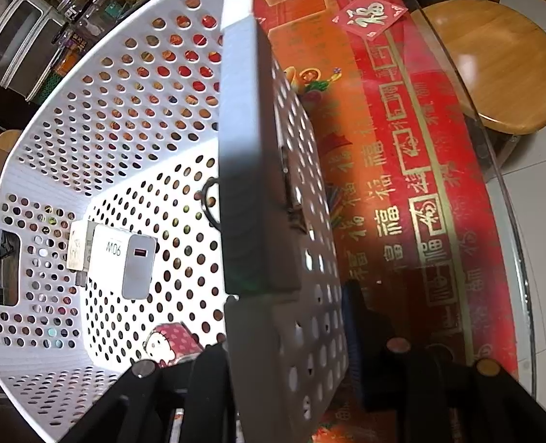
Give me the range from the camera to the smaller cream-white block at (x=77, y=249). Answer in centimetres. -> 25.3
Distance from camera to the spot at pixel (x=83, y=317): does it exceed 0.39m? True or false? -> False.
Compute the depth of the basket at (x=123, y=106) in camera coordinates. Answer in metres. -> 0.183
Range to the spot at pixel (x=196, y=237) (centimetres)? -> 21.8
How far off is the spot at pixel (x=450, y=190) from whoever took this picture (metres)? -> 0.156
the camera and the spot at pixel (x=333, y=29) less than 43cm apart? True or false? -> True.
